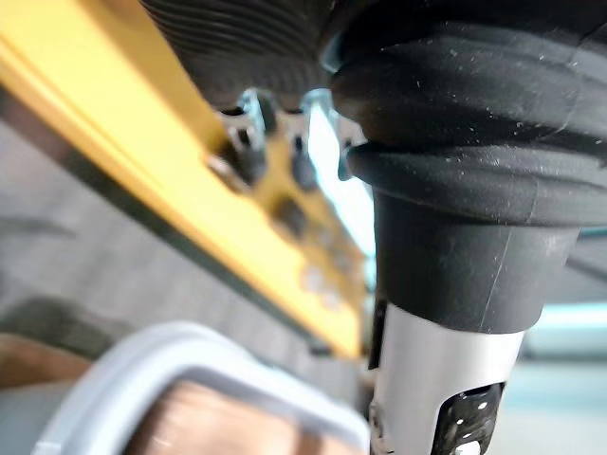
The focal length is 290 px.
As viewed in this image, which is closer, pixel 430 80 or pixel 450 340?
pixel 430 80

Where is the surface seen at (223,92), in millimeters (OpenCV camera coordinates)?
(-38, -61, 123)

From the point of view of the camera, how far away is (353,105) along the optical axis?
0.074 metres

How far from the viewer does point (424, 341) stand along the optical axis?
88 mm

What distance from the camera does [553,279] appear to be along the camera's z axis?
7.9 cm

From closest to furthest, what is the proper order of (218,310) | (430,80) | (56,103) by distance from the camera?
(430,80) < (56,103) < (218,310)

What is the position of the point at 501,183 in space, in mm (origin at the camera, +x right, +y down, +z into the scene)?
(41, -11, 63)

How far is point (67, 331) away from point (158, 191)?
298 millimetres

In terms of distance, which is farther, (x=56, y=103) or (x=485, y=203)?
(x=56, y=103)

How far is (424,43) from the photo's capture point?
0.060 meters

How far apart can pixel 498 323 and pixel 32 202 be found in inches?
26.40

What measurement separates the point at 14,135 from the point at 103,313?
0.340 meters

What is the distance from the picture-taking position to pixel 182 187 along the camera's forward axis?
501 millimetres

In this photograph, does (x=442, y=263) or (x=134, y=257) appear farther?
(x=134, y=257)

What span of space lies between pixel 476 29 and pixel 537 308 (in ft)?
0.238

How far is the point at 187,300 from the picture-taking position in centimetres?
71.2

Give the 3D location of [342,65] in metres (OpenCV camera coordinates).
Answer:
(0.008, -0.044, 0.075)

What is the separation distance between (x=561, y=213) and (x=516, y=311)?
2.9cm

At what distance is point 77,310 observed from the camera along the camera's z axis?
1.705ft

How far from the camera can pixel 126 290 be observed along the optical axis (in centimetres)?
59.4

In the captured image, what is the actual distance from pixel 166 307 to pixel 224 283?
18.0 centimetres

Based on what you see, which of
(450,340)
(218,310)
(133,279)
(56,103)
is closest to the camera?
(450,340)

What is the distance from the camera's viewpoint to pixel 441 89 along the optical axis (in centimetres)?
6.0
